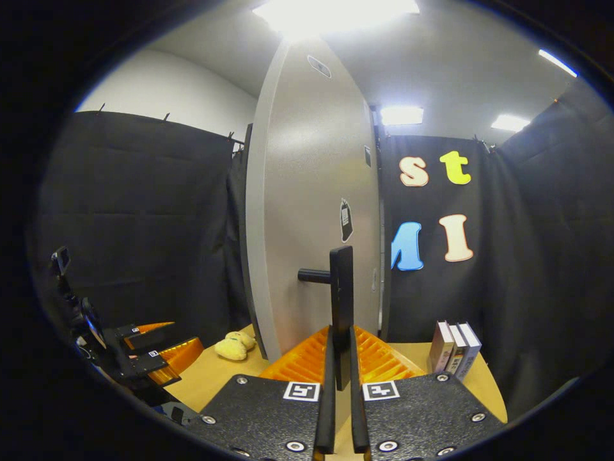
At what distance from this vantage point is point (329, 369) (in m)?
0.079

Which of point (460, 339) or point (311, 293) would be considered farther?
point (460, 339)

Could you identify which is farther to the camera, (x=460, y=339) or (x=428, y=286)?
(x=428, y=286)

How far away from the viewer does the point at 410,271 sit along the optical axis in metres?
0.975

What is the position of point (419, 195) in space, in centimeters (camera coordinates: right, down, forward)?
(65.8, -24.2, 107.2)

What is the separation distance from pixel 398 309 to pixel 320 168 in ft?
3.479

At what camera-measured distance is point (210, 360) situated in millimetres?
501

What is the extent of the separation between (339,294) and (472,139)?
1.696 meters

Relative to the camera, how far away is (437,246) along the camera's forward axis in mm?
952

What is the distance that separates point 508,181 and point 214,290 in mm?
1722

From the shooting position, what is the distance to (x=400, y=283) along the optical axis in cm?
98.2

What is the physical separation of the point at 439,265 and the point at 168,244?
134.5 centimetres

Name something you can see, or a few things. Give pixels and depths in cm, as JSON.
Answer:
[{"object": "yellow plush toy", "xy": [234, 347], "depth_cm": 51.2}]

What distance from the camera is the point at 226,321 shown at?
0.973 metres

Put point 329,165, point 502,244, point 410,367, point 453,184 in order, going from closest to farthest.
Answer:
point 410,367
point 329,165
point 502,244
point 453,184

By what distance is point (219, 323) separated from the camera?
93.9 cm

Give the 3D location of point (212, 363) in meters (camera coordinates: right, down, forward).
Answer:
(-0.338, 0.479, 0.487)

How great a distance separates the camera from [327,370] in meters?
0.078
